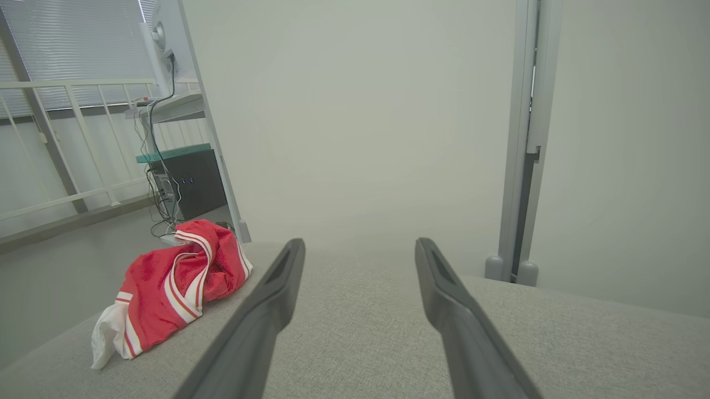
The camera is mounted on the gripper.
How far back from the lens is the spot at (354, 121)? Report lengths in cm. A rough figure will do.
71
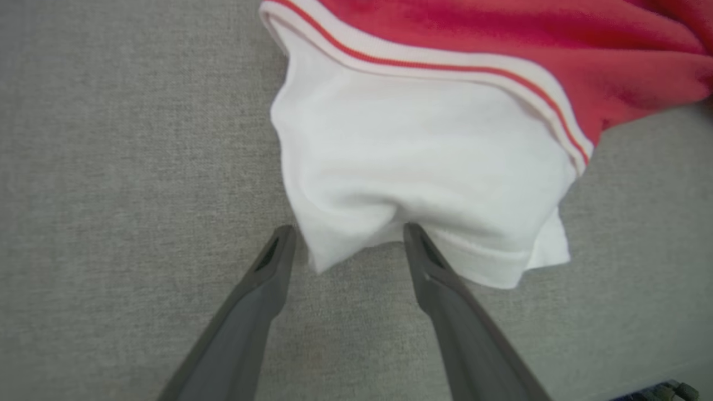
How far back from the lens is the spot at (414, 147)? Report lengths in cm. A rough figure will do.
9
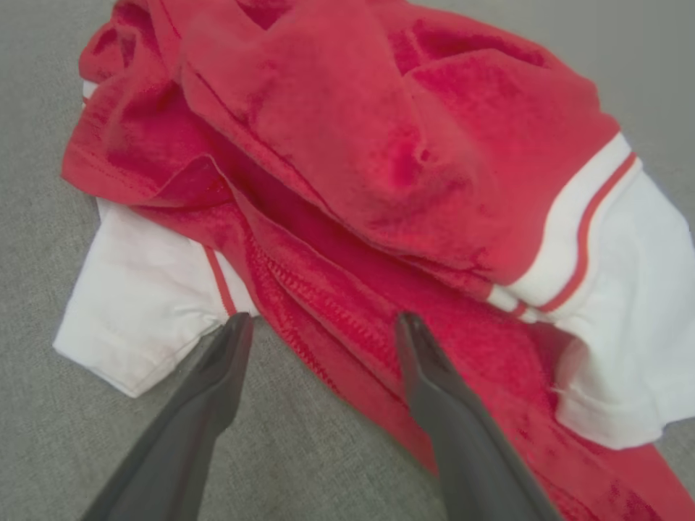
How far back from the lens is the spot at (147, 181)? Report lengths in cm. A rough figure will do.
14
